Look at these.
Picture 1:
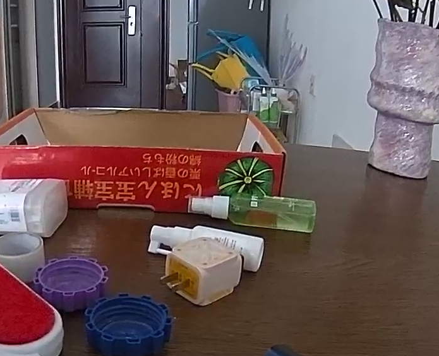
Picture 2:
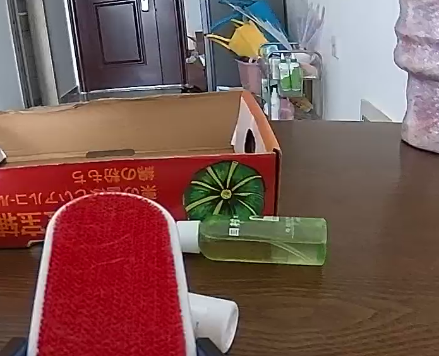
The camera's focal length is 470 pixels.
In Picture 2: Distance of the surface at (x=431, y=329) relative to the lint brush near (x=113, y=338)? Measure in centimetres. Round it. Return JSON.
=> {"result_cm": 21}
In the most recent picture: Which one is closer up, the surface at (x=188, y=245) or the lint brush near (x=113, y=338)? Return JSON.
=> {"result": "lint brush near (x=113, y=338)"}
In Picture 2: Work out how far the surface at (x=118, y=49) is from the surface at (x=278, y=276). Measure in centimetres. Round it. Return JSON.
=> {"result_cm": 472}
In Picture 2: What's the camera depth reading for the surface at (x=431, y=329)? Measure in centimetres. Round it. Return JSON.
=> {"result_cm": 25}
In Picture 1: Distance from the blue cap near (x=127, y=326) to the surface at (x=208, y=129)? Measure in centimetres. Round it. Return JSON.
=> {"result_cm": 45}
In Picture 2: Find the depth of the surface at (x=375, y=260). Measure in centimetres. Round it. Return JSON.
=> {"result_cm": 33}
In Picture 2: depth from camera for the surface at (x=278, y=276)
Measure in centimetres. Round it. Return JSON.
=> {"result_cm": 31}
